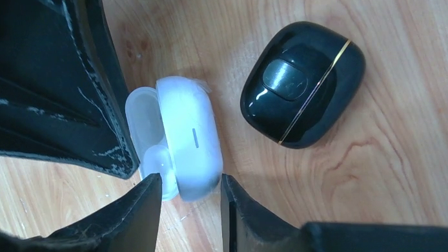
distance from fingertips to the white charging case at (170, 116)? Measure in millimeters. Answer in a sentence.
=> The straight-line distance between the gripper tips and the white charging case at (170, 116) is 36 millimeters.
